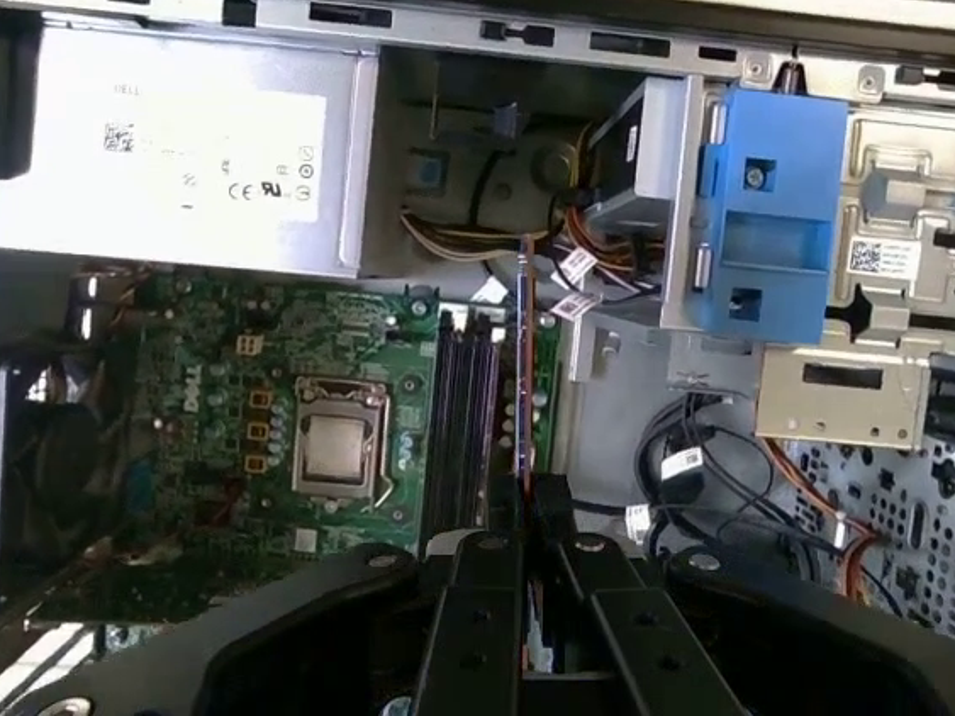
<question>Sweeping sideways from the photo's centre, which direction gets you to the edge without ever passing the grey power-supply box located at x=185, y=156, left or right?</question>
<answer>right</answer>
<question>If the robot turns its camera a little to the right, does the grey power-supply box located at x=185, y=156 move toward the middle of the view?</question>
<answer>no</answer>
